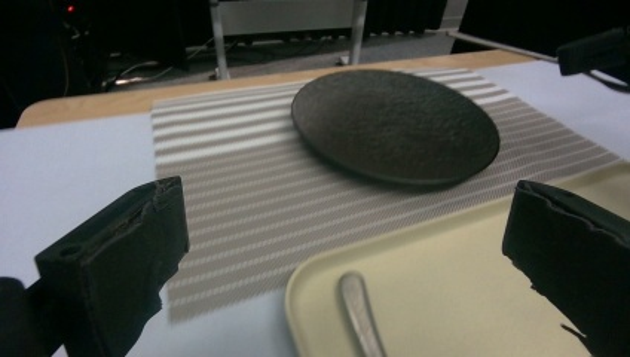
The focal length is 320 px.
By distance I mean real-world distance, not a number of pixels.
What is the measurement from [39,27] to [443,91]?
1.309m

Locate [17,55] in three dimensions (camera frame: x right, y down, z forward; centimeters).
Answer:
(-96.0, -39.6, 103.3)

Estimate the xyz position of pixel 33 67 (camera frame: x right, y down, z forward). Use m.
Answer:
(-0.944, -0.373, 1.073)

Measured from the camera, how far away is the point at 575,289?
0.221ft

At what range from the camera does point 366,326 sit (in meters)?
0.186

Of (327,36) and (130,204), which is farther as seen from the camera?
(327,36)

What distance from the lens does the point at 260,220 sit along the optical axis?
0.247 metres

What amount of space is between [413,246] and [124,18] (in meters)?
1.721

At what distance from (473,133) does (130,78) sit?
1.841m

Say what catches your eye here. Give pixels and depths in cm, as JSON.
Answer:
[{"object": "cream tray", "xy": [453, 283], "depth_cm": 21.5}, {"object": "knife", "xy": [357, 305], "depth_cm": 19.4}]

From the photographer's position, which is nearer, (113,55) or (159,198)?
(159,198)

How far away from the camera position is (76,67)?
3.923ft

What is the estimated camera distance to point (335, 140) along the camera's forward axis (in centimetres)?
30.6

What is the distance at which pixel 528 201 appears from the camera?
7.9 cm

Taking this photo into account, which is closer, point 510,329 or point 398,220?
point 510,329

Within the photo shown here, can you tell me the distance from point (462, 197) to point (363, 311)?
0.147 metres

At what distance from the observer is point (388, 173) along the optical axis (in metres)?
0.271

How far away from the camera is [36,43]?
3.473ft
